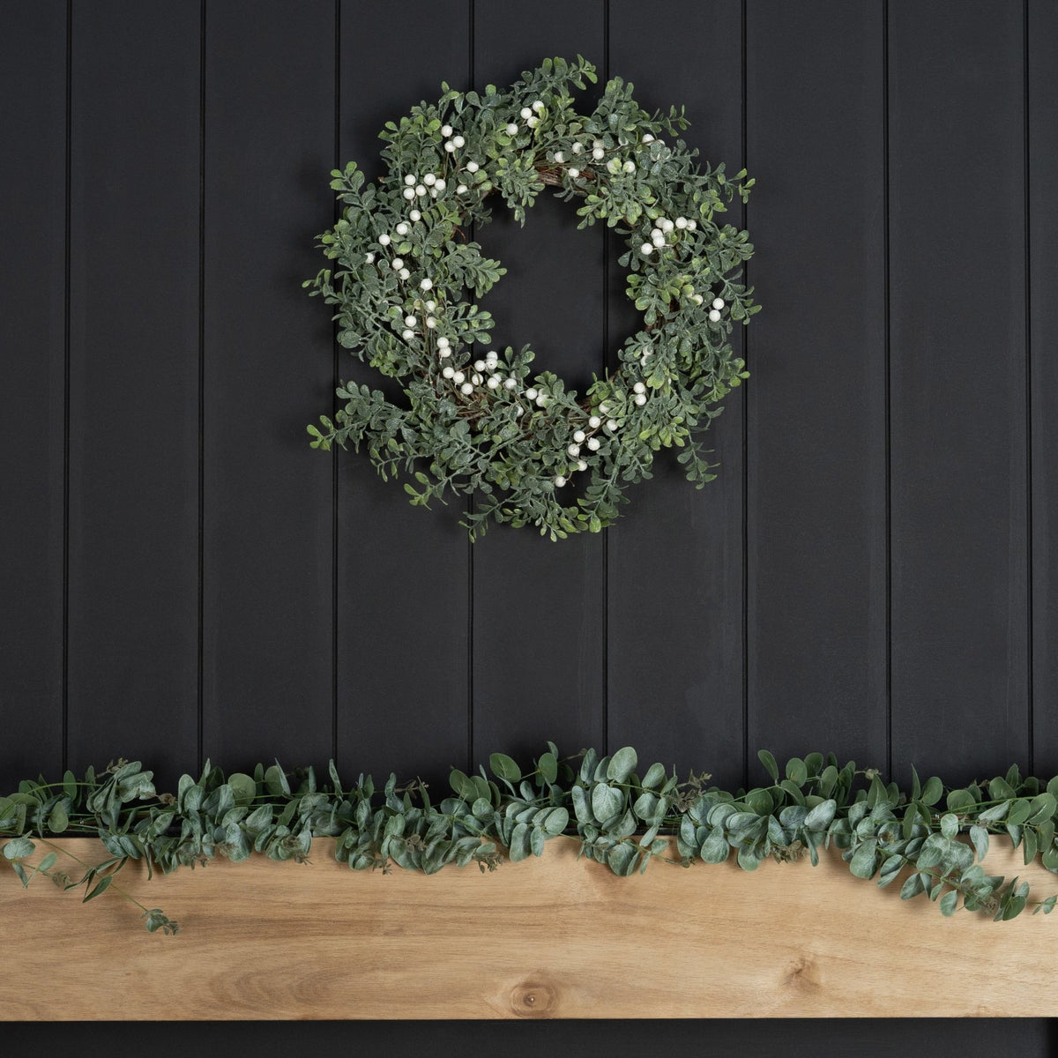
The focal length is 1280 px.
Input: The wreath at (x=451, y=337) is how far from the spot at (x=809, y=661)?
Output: About 0.46m
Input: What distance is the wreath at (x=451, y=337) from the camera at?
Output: About 1.18m
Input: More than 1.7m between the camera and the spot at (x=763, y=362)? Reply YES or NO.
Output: NO
